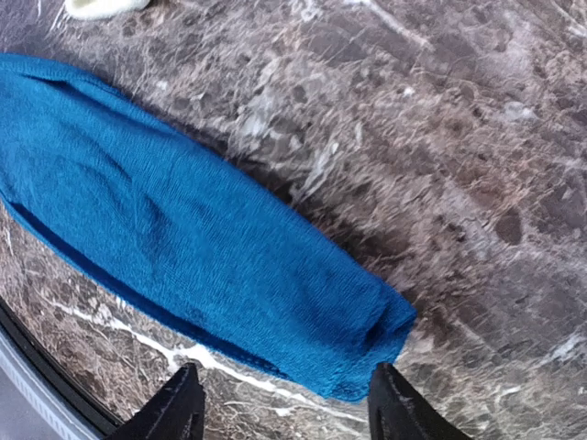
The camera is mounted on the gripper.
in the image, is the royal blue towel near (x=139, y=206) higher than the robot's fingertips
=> Yes.
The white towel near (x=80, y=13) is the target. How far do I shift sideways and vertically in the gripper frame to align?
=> The alignment correction needed for the white towel near (x=80, y=13) in the gripper frame is 13 cm left and 15 cm up.
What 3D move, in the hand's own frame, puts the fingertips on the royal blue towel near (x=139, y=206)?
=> You'd move 8 cm left, 3 cm up and 8 cm forward.
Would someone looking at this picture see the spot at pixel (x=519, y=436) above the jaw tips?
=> No.
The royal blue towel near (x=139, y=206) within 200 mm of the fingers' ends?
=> Yes.
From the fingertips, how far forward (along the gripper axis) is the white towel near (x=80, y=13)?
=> The white towel near (x=80, y=13) is 12 cm ahead.
